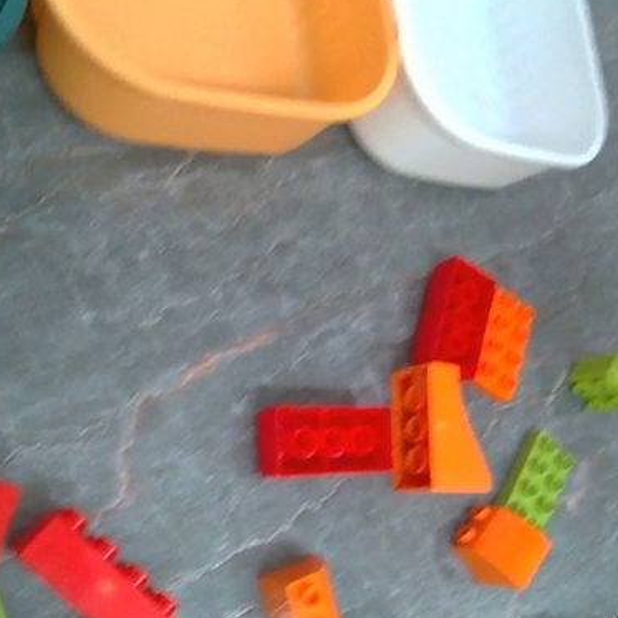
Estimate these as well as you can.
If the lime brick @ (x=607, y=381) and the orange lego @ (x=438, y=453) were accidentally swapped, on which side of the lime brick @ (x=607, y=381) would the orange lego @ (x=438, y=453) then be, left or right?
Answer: right
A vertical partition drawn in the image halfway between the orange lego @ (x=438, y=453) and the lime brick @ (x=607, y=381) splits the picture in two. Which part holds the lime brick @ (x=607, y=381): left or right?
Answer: right
